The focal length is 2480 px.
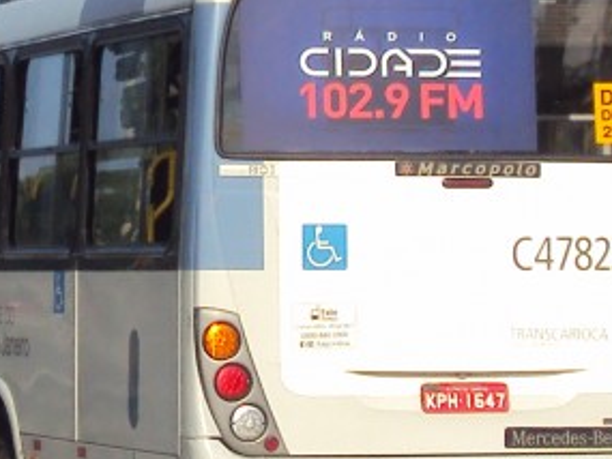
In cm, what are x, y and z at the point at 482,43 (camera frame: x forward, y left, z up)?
(1134, -80, 85)

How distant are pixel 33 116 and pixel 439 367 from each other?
2964 millimetres

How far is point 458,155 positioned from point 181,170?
4.16 ft

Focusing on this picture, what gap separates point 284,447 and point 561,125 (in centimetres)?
201

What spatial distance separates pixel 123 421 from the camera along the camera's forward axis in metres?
11.6

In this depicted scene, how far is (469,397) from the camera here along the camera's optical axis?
11.2 m

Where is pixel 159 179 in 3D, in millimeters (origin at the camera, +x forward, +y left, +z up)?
(11431, 674, 233)

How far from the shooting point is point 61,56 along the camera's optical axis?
12.7 meters

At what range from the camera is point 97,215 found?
1212 centimetres

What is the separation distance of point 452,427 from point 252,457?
938 mm

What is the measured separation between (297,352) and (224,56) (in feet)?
4.48

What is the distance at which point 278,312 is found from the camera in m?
11.0

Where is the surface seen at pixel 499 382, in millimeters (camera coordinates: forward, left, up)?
(11241, -874, -695)

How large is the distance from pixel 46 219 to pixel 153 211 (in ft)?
4.44

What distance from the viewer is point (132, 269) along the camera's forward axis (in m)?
11.6

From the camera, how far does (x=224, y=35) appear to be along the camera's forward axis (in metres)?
11.1

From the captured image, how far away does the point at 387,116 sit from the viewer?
36.9 ft

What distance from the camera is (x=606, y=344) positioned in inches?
450
